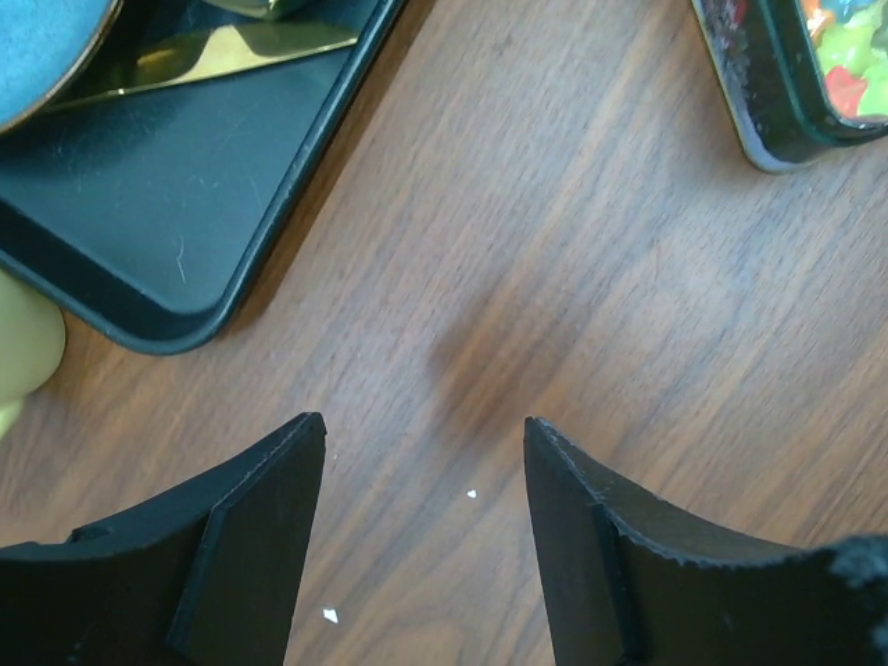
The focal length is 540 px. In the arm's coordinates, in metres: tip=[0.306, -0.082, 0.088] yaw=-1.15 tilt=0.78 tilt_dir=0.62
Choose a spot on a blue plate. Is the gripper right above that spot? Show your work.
Blue plate: at (50, 38)
Spot straight below the gripper: (466, 382)
Error right in the image ≈ -0.167 m
Error up in the image ≈ 0.139 m
Image right, in the arm's axes = (cos(yaw), sin(yaw)) = (cos(-1.15), sin(-1.15)) = (0.408, -0.913)
Image up, in the arm's axes = (-sin(yaw), cos(yaw)) = (0.913, 0.408)
Move = error right · image right + error up · image up = -0.167 · (0.408, -0.913) + 0.139 · (0.913, 0.408) = (0.059, 0.209) m
Goal = tip + move = (0.306, -0.082) + (0.059, 0.209) = (0.365, 0.127) m
Length of the move = √(0.059² + 0.209²) = 0.217 m
Lined up (within 0.02 m)? 0.217 ≥ 0.02, so no
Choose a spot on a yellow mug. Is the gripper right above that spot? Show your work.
Yellow mug: at (32, 326)
Spot straight below the gripper: (466, 382)
Error right in the image ≈ -0.182 m
Error up in the image ≈ 0.022 m
Image right, in the arm's axes = (cos(yaw), sin(yaw)) = (cos(-1.15), sin(-1.15)) = (0.408, -0.913)
Image up, in the arm's axes = (-sin(yaw), cos(yaw)) = (0.913, 0.408)
Move = error right · image right + error up · image up = -0.182 · (0.408, -0.913) + 0.022 · (0.913, 0.408) = (-0.054, 0.175) m
Goal = tip + move = (0.306, -0.082) + (-0.054, 0.175) = (0.252, 0.093) m
Length of the move = √((-0.054)² + 0.175²) = 0.183 m
Lined up (within 0.02 m)? 0.183 ≥ 0.02, so no
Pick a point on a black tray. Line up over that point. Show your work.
Black tray: at (146, 204)
Spot straight below the gripper: (466, 382)
Error right in the image ≈ -0.141 m
Error up in the image ≈ 0.075 m
Image right, in the arm's axes = (cos(yaw), sin(yaw)) = (cos(-1.15), sin(-1.15)) = (0.408, -0.913)
Image up, in the arm's axes = (-sin(yaw), cos(yaw)) = (0.913, 0.408)
Move = error right · image right + error up · image up = -0.141 · (0.408, -0.913) + 0.075 · (0.913, 0.408) = (0.011, 0.159) m
Goal = tip + move = (0.306, -0.082) + (0.011, 0.159) = (0.317, 0.077) m
Length of the move = √(0.011² + 0.159²) = 0.159 m
Already lined up (within 0.02 m)? 0.159 ≥ 0.02, so no
